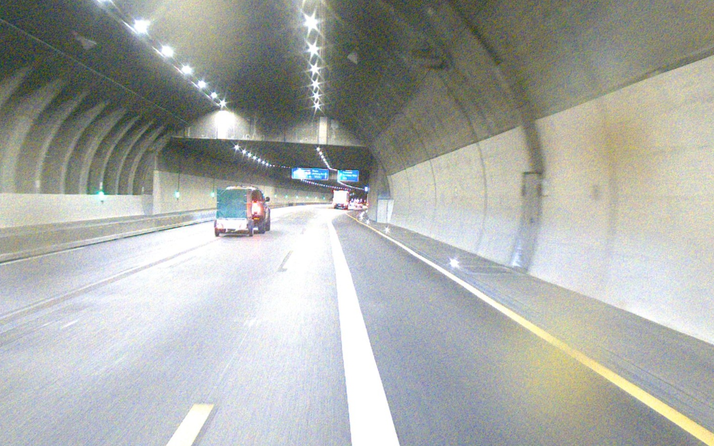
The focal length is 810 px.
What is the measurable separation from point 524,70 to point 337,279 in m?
5.28

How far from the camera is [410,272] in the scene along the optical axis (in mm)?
17819

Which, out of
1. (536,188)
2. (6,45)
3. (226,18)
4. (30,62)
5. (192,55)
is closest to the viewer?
(536,188)

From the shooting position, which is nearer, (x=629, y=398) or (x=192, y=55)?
(x=629, y=398)

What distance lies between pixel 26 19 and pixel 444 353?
20577mm

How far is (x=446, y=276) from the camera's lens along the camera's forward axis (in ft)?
56.2

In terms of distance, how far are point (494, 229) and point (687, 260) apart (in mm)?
11204

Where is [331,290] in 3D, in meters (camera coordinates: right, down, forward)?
(-0.44, 1.11, 14.04)

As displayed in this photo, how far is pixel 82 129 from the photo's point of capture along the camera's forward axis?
1493 inches

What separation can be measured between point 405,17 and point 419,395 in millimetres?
15080

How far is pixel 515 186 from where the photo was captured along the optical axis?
1880 centimetres

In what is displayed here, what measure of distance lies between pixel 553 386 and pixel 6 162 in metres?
28.6

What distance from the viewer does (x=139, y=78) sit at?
3755 centimetres

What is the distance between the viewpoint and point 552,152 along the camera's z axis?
15454mm

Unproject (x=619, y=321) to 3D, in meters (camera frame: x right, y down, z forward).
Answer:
(3.41, 1.22, 10.57)

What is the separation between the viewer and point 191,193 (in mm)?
70687

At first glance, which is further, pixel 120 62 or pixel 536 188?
pixel 120 62

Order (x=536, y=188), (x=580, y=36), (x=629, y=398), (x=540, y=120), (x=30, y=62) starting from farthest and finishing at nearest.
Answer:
(x=30, y=62) → (x=536, y=188) → (x=540, y=120) → (x=580, y=36) → (x=629, y=398)

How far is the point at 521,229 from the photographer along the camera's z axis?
18.2m

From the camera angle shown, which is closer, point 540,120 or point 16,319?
point 16,319

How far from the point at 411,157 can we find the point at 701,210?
1105 inches

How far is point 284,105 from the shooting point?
5559 cm

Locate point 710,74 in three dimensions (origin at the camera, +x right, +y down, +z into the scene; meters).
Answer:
(3.89, -1.57, 8.84)
